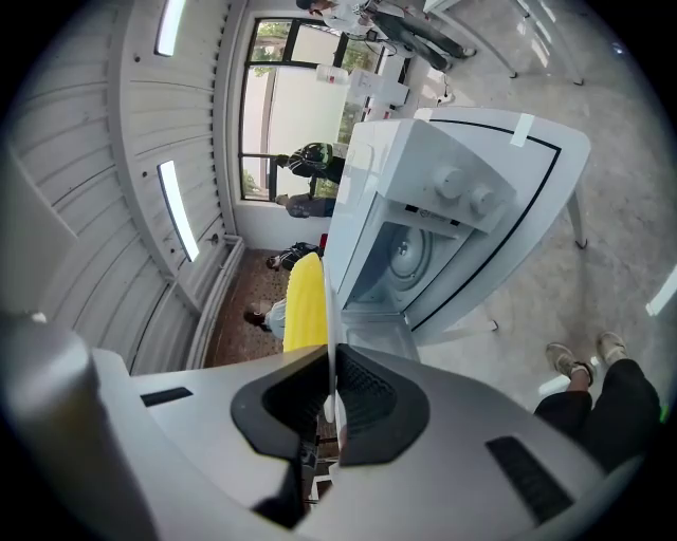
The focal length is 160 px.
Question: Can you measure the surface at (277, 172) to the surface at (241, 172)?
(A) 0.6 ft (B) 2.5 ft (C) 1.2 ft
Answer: (B)

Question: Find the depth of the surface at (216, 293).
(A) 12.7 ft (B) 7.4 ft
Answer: (B)

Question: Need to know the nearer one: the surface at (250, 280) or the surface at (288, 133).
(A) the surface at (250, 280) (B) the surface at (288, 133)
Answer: (B)

